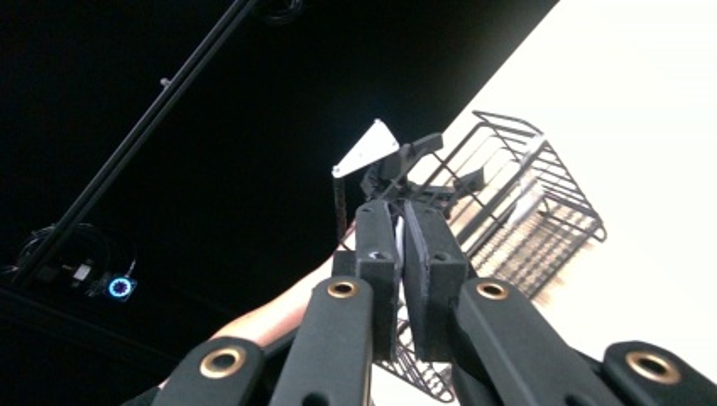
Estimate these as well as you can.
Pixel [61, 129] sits 92.6 centimetres from the camera.
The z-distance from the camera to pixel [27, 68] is 86.2 centimetres.
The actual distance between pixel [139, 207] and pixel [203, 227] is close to 19.3 centimetres.
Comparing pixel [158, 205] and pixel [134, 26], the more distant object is pixel [158, 205].
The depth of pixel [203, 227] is 119.0 centimetres.
